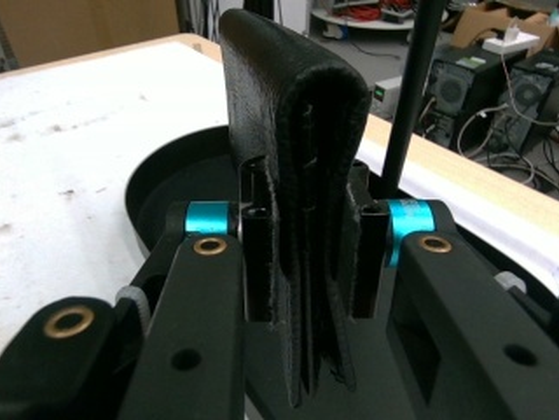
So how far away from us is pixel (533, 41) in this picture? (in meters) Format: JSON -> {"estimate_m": 1.487}
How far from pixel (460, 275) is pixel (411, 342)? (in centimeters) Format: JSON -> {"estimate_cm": 1.9}
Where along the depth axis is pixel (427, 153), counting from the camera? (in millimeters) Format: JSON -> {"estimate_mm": 373}
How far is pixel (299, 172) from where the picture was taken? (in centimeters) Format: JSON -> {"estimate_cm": 8.6}
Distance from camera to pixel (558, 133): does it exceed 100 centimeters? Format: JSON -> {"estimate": true}
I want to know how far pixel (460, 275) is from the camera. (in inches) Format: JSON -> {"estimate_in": 2.6}
